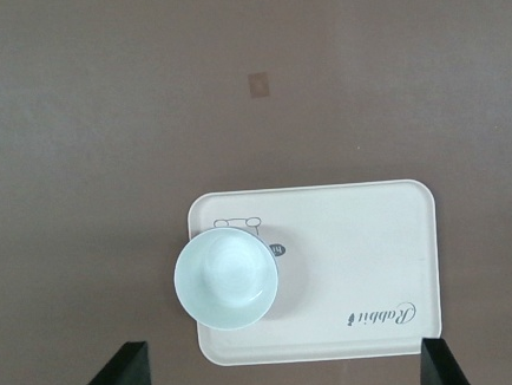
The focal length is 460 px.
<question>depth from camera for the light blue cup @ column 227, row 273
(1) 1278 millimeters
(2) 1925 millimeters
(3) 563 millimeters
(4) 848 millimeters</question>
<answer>3</answer>
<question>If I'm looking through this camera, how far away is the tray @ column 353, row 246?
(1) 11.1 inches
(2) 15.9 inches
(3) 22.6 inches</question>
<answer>3</answer>
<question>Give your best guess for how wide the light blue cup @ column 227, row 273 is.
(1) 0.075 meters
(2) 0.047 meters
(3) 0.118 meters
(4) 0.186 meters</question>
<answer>3</answer>
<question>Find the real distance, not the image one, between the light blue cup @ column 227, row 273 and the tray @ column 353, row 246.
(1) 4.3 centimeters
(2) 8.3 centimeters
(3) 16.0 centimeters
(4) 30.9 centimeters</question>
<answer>3</answer>
